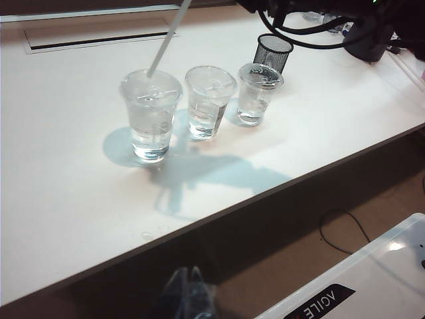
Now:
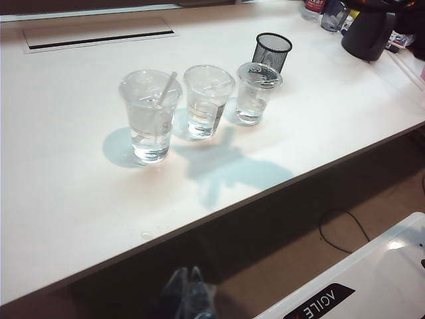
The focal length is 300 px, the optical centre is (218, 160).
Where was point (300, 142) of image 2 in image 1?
[301, 143]
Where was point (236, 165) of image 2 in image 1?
[237, 166]
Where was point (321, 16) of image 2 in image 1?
[322, 17]
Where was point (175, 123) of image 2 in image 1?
[176, 123]
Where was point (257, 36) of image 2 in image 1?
[259, 37]
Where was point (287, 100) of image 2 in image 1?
[288, 100]
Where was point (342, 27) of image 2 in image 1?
[344, 28]
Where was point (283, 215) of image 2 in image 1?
[283, 216]
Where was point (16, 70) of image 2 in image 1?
[17, 70]
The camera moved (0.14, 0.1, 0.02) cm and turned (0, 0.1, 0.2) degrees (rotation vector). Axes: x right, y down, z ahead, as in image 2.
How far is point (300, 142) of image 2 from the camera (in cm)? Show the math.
Same point in image 1: (301, 143)
Lens distortion: small
Corrected for the turn = (301, 143) rotated by (0, -0.1, -0.2) degrees = (300, 143)
Parallax in y = 143 - 142 = 1 px, too small to triangulate
Estimated depth ≈ 68.2 cm
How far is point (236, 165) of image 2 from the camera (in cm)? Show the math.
Same point in image 1: (237, 166)
Lens distortion: small
Corrected for the turn = (237, 166) rotated by (0, -0.1, -0.2) degrees = (236, 166)
Parallax in y = 166 - 165 = 1 px, too small to triangulate
Estimated depth ≈ 60.1 cm
